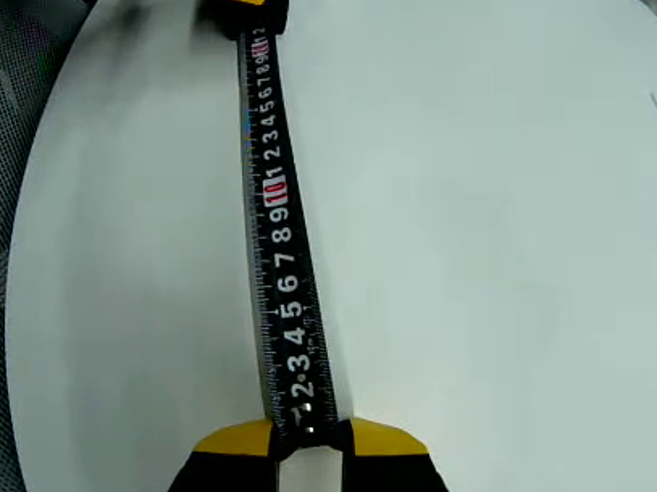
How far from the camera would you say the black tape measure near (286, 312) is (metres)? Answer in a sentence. The camera sees the black tape measure near (286, 312) at a depth of 0.119 m.
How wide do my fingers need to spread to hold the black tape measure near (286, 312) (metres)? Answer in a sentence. The black tape measure near (286, 312) has a width of 0.021 m.
